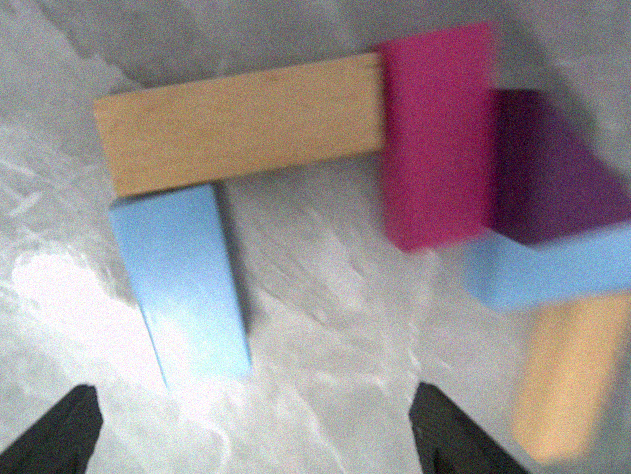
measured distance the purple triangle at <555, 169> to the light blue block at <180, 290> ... 11.2cm
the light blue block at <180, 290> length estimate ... 6.2cm
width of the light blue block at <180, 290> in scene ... 3.0cm
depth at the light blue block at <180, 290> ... 10.6cm
